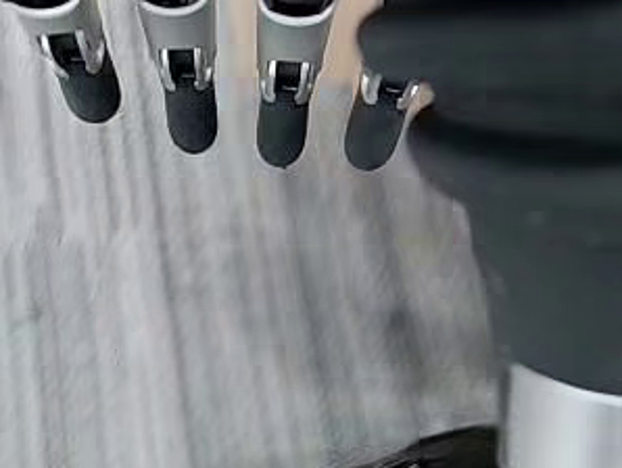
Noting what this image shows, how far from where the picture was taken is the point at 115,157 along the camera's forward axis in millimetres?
624

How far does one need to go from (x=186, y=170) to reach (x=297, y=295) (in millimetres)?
162

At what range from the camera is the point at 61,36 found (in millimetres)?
139

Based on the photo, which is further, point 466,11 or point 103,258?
point 103,258

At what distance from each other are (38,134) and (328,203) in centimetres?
28.9

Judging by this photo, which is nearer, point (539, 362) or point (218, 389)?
point (539, 362)

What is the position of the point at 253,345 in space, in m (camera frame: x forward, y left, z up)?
(0.578, 0.051, -0.101)

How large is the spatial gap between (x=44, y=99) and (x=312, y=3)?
1.878 ft

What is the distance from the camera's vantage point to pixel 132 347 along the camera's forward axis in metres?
0.56

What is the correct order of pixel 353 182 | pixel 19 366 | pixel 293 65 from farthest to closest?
pixel 353 182 > pixel 19 366 > pixel 293 65

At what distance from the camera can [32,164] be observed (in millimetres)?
613

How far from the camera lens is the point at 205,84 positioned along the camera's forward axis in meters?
0.18

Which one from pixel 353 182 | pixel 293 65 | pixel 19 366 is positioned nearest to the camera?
pixel 293 65

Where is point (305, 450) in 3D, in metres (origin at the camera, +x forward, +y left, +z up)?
(0.551, 0.003, -0.188)

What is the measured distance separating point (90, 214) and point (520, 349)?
57.8cm

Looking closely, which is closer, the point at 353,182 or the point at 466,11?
the point at 466,11

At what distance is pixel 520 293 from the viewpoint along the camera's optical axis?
6.9cm

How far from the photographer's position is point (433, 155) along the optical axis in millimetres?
69

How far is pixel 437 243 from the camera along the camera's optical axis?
633 millimetres

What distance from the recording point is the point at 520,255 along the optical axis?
67 mm

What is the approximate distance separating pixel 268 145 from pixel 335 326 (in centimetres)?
41.0

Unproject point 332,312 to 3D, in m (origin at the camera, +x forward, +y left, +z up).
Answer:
(0.597, -0.021, -0.072)
